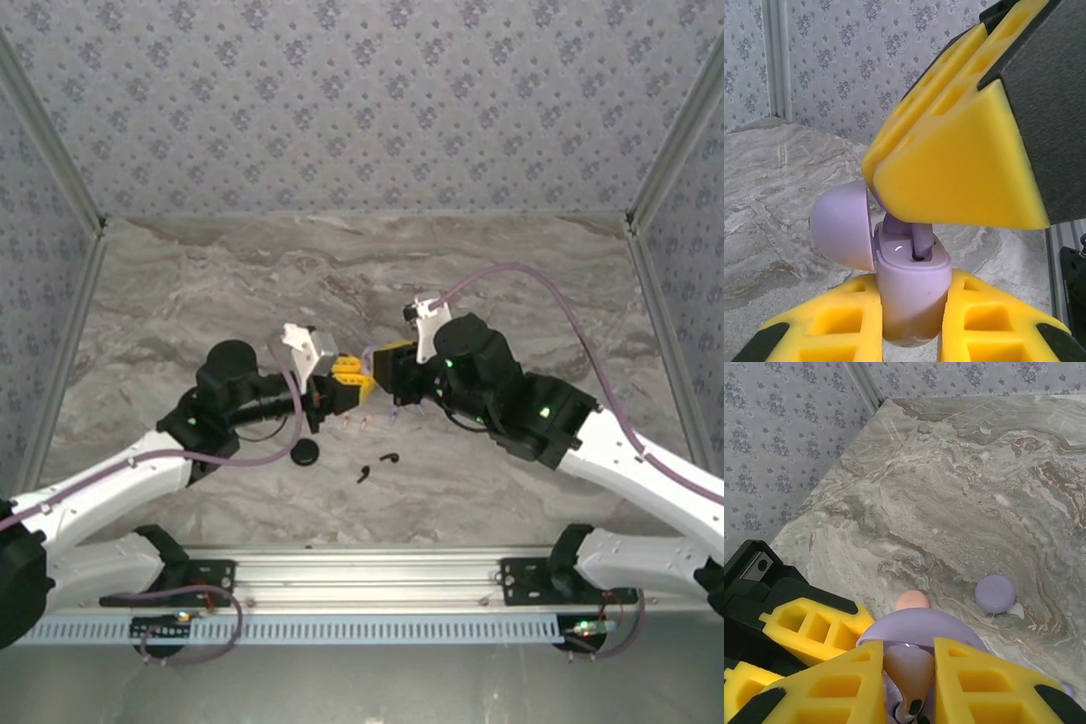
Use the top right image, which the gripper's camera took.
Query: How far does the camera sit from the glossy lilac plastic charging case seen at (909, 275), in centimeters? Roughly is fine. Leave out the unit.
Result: 7
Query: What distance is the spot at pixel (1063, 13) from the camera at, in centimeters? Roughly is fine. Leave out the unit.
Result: 5
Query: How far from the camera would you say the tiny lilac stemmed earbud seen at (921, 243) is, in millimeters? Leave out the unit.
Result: 80
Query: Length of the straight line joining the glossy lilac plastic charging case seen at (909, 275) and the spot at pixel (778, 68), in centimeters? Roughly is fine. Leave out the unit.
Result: 83
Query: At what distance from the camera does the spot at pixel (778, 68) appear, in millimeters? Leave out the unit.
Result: 766
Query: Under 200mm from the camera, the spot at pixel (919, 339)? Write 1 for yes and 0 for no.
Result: 1
